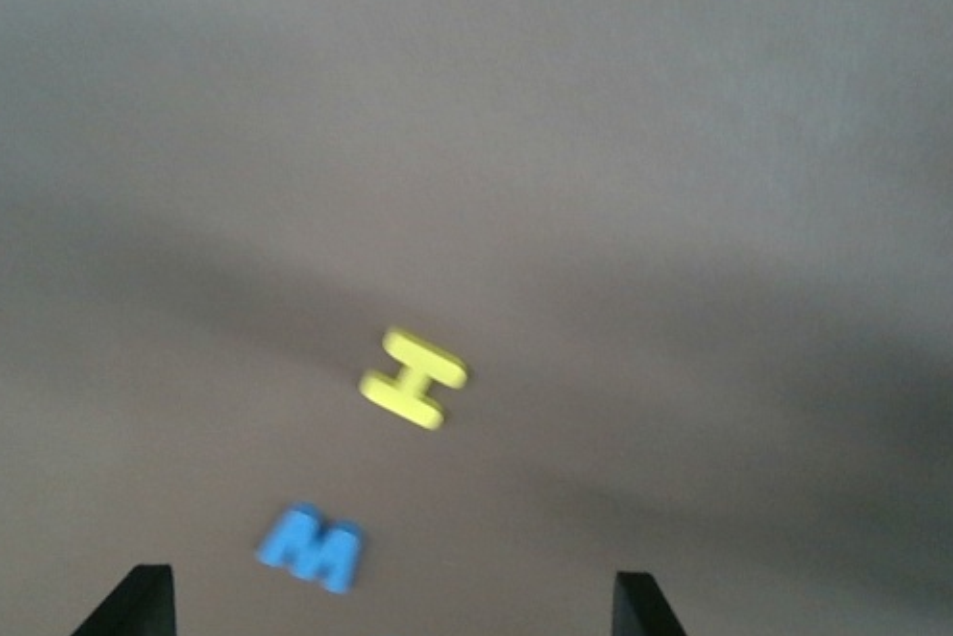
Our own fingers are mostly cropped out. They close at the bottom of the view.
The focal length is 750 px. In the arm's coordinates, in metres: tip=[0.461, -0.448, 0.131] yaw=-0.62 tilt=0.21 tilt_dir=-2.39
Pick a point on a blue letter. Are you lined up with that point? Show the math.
Blue letter: pixel (327, 558)
Where the gripper would land: (429, 386)
Gap right in the picture ≈ -0.045 m
Gap up in the picture ≈ -0.079 m
Picture right, in the arm's axes = (cos(yaw), sin(yaw)) = (cos(-0.62), sin(-0.62)) = (0.814, -0.581)
Picture up, in the arm's axes = (-sin(yaw), cos(yaw)) = (0.581, 0.814)
Move = gap right × picture right + gap up × picture up = -0.045 × (0.814, -0.581) + (-0.079) × (0.581, 0.814) = (-0.083, -0.038) m
Target = tip + move = (0.461, -0.448) + (-0.083, -0.038) = (0.378, -0.486) m
Distance to move = √((-0.083)² + (-0.038)²) = 0.091 m
Lined up (within 0.02 m)? 0.091 ≥ 0.02, so no
